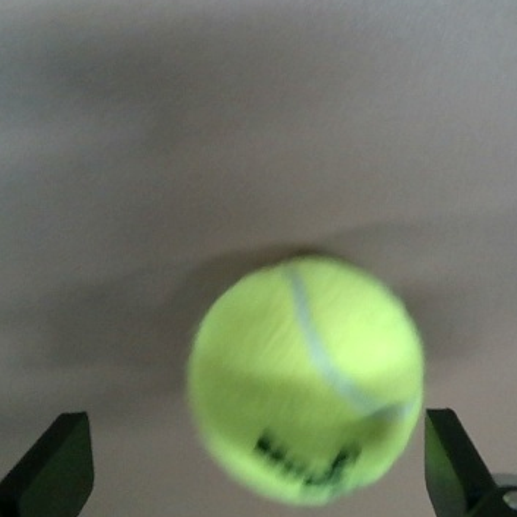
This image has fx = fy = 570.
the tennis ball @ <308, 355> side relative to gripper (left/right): right
